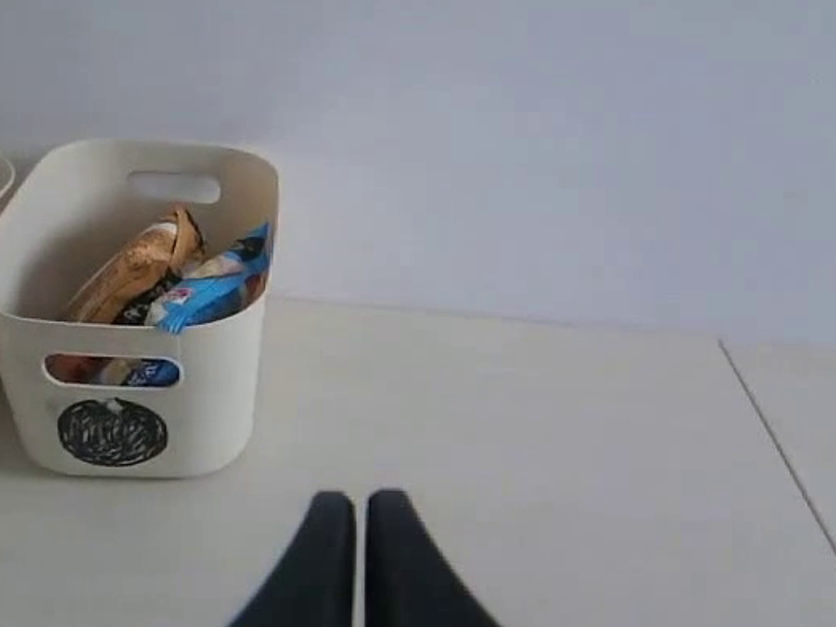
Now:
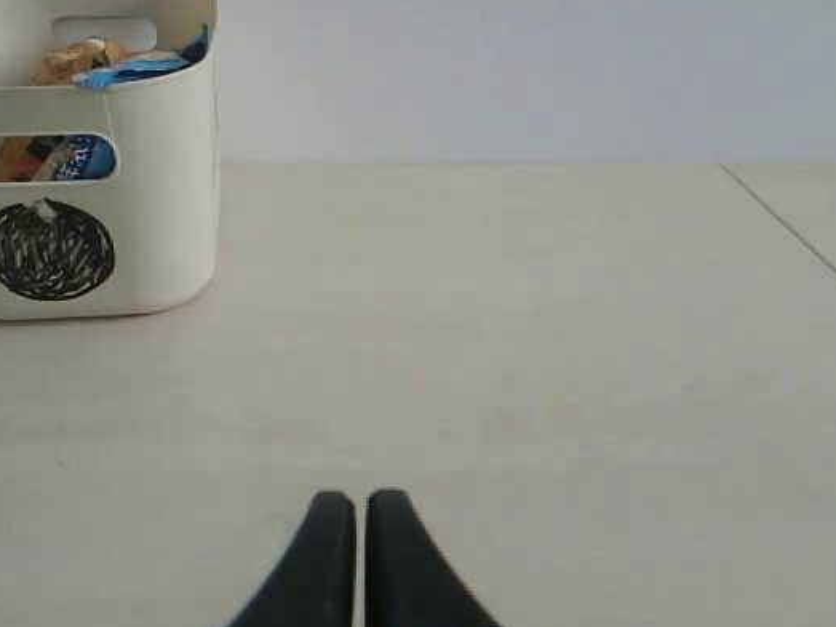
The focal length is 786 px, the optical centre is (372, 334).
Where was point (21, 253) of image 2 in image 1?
[88, 432]
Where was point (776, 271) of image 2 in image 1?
[749, 481]
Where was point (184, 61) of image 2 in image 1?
[244, 270]
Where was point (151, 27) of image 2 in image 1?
[214, 182]
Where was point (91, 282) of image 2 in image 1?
[145, 456]
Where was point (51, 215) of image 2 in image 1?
[119, 408]
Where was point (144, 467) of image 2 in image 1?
out of view
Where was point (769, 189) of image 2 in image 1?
[761, 377]
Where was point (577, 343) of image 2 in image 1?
[561, 549]
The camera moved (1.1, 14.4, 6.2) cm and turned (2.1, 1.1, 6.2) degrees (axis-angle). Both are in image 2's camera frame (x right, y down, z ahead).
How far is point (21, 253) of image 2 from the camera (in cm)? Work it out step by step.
Match in image 1: (88, 432)
Lens distortion: small
With the camera's turn undone = (88, 432) rotated by (-2.1, -1.1, -6.2) degrees = (83, 494)
Shift in y = 494 - 253 = 241 px
Pixels from centre = 494 - 334 = 160 px
Depth = (focal length * move down - pixels from centre * move ahead) / shift = (786 * 14.4 - 160 * 6.2) / 241 = (11318.4 - 992) / 241 = 10326.4 / 241 = 42.8 cm
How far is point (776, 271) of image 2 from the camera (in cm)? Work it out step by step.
Match in image 1: (749, 481)
Lens distortion: small
With the camera's turn undone = (749, 481) rotated by (-2.1, -1.1, -6.2) degrees = (748, 469)
Shift in y = 469 - 271 = 198 px
Pixels from centre = 469 - 334 = 135 px
Depth = (focal length * move down - pixels from centre * move ahead) / shift = (786 * 14.4 - 135 * 6.2) / 198 = (11318.4 - 837) / 198 = 10481.4 / 198 = 52.9 cm
